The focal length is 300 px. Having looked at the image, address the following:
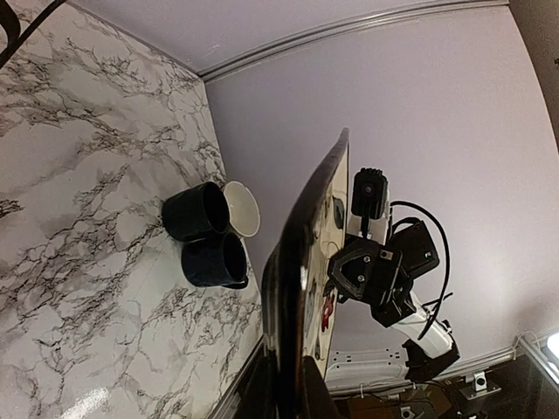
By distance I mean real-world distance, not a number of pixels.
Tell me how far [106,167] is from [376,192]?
35.3 centimetres

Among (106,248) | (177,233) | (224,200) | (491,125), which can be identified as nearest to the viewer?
(106,248)

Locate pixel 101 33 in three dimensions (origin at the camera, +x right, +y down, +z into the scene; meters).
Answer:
(-0.309, -0.307, 0.366)

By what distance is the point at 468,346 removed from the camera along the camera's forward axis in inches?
27.29

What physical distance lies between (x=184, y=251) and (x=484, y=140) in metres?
0.753

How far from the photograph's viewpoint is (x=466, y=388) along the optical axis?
666 mm

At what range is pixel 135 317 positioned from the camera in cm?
34.2

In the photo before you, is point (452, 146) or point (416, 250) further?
point (452, 146)

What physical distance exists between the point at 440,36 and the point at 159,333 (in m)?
0.923

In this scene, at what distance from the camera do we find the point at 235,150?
786mm

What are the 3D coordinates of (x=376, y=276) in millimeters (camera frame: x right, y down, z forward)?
(101, 67, 308)

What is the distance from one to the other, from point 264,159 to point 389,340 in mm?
611

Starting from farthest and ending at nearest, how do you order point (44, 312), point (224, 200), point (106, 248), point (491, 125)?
point (491, 125)
point (224, 200)
point (106, 248)
point (44, 312)

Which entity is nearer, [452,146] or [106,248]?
[106,248]

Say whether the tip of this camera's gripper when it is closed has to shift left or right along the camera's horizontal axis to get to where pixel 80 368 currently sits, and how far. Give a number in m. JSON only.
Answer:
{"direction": "left", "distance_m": 0.220}

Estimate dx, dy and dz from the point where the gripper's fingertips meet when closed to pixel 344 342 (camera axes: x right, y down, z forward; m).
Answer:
(0.170, 0.311, 0.688)

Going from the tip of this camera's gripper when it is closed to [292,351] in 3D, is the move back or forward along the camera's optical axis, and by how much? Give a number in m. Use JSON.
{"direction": "back", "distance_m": 0.025}

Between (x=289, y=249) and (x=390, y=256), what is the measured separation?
0.270 metres

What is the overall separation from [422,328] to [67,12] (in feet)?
2.516

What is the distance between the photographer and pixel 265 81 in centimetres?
74.6

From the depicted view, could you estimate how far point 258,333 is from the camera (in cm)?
68.9

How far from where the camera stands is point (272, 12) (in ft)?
1.830

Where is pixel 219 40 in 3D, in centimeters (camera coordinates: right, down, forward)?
(-15.7, -42.1, 61.4)

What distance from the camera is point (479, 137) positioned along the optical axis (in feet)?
2.082

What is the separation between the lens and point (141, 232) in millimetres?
402

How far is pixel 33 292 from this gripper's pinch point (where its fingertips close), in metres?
0.277
